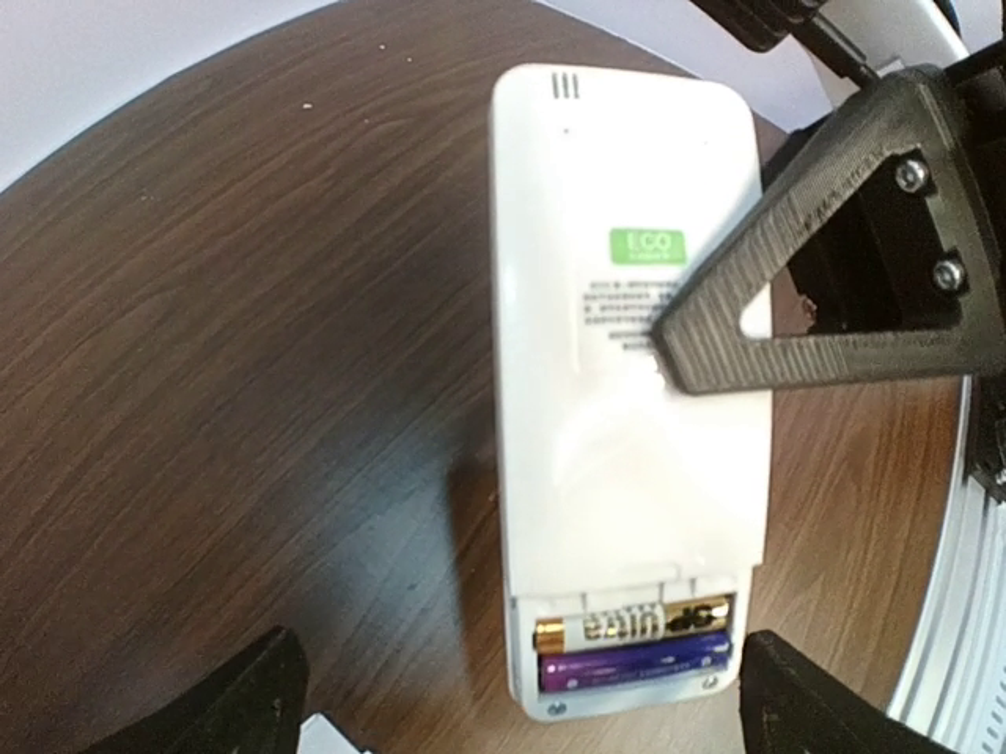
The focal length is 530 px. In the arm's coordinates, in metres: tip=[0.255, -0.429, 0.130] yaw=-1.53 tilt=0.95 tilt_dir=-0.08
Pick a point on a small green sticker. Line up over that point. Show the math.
Small green sticker: at (634, 247)
Spot straight below the gripper: (517, 667)
Gap right in the image ≈ 0.014 m
Gap up in the image ≈ 0.067 m
Image right, in the arm's axes = (cos(yaw), sin(yaw)) = (cos(-1.53), sin(-1.53)) = (0.041, -0.999)
Image up, in the arm's axes = (-sin(yaw), cos(yaw)) = (0.999, 0.041)
Move = gap right × image right + gap up × image up = 0.014 × (0.041, -0.999) + 0.067 × (0.999, 0.041) = (0.068, -0.011) m
New position = tip + move = (0.255, -0.429) + (0.068, -0.011) = (0.323, -0.440) m
Distance to move = √(0.068² + (-0.011)²) = 0.069 m
Lined up before the move (within 0.02 m)? 0.069 ≥ 0.02, so no
